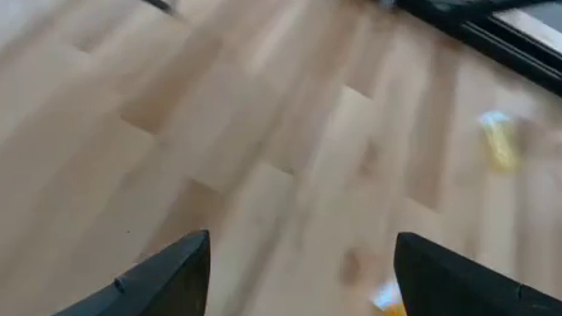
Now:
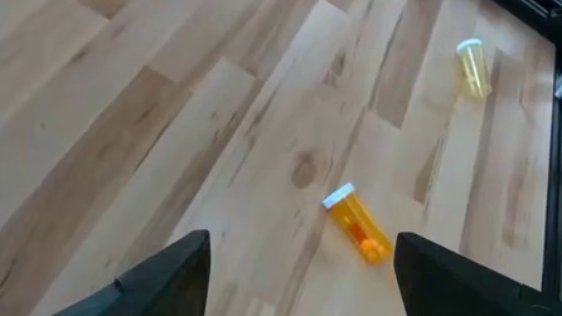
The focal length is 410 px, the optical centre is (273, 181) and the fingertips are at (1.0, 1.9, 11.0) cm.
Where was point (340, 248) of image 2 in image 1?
out of view
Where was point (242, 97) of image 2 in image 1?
[283, 199]
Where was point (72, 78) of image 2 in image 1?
[126, 198]
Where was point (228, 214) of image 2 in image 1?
out of view
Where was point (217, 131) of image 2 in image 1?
[263, 237]
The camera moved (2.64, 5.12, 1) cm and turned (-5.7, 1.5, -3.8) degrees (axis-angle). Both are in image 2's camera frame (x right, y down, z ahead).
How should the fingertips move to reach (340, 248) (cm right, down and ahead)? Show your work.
In image 1: out of view, so can't triangulate
Estimated depth ≈ 32.3 cm
Right of the camera = (x − centre x) × depth ÷ focal length = (340 − 273) × 32.3 ÷ 410 = 5.3 cm
Down from the camera = (y − centre y) × depth ÷ focal length = (248 − 181) × 32.3 ÷ 410 = 5.3 cm
Offset = (right, down, depth) − fingertips = (5.3, 5.3, 32.3) − (1.0, 1.9, 11.0) = (4.3, 3.4, 21.3) cm
If I closed now, would that point be between the fingertips? no
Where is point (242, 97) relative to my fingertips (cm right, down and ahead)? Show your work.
In image 1: (283, 199)
Lens distortion: small
Corrected for the turn = (283, 199) rotated by (5.7, -1.5, 3.8) degrees = (272, 158)
Parallax in y = 158 − 97 = 61 px
Pixels from centre = 158 − 181 = -23 px
Depth = (focal length × move down − pixels from centre × move ahead) ÷ parallax = (410 × 5.12 − (-23) × 1) ÷ 61 = (2099.2 − (-23)) ÷ 61 = 2122.2 ÷ 61 = 34.8 cm
Right of the camera = (x − centre x) × depth ÷ focal length = (242 − 273) × 34.8 ÷ 410 = -2.6 cm
Down from the camera = (y − centre y) × depth ÷ focal length = (97 − 181) × 34.8 ÷ 410 = -7.1 cm
Offset = (right, down, depth) − fingertips = (-2.6, -7.1, 34.8) − (1.0, 1.9, 11.0) = (-3.6, -9.0, 23.8) cm
If I closed now, would that point be between the fingertips? no
